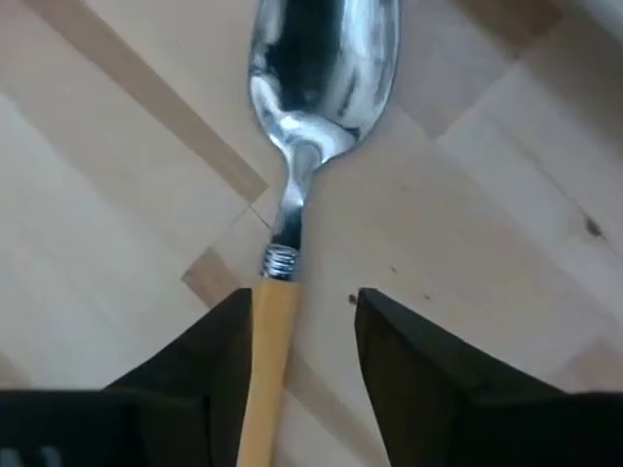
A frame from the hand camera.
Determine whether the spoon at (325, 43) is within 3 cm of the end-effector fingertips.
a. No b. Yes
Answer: a
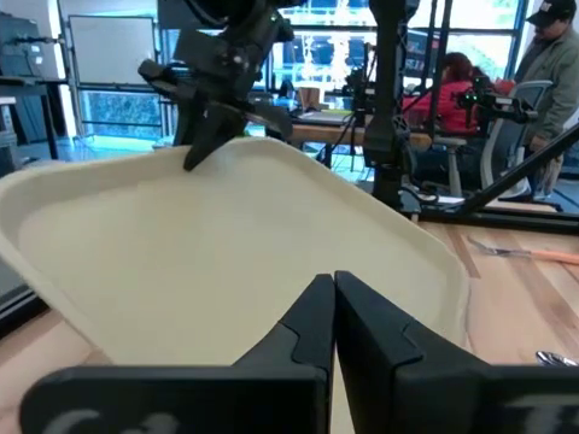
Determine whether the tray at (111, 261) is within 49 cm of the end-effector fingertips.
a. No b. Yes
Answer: b
